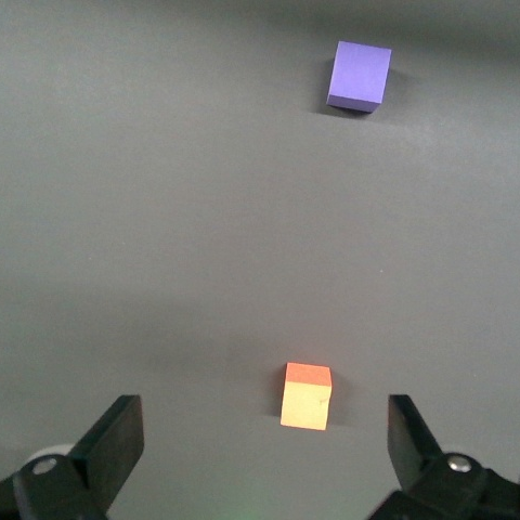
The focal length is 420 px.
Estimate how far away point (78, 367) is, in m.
0.61
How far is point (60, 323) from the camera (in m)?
0.60
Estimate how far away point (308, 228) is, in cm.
56.1
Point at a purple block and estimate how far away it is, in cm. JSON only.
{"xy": [358, 75], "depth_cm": 47.3}
